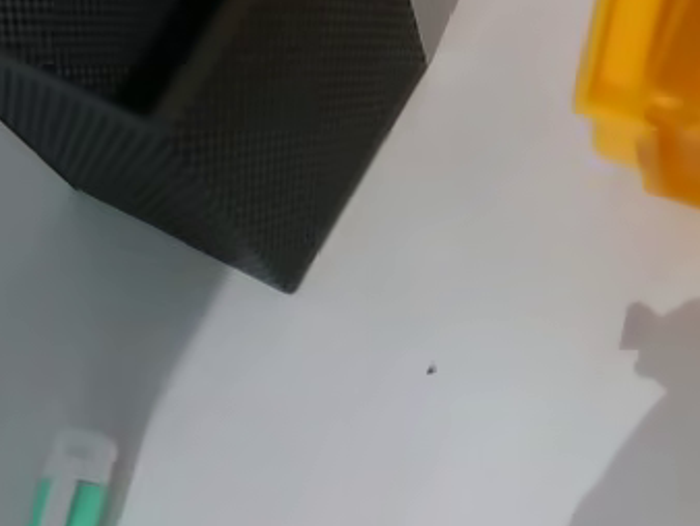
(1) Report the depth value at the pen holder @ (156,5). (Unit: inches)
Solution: 12.7 inches
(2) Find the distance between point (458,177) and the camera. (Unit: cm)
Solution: 31.2 centimetres
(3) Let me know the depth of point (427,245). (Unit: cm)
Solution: 30.7 centimetres
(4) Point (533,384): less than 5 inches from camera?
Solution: no
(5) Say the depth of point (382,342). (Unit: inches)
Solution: 11.9 inches
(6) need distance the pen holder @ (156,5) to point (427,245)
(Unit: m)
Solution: 0.094 metres
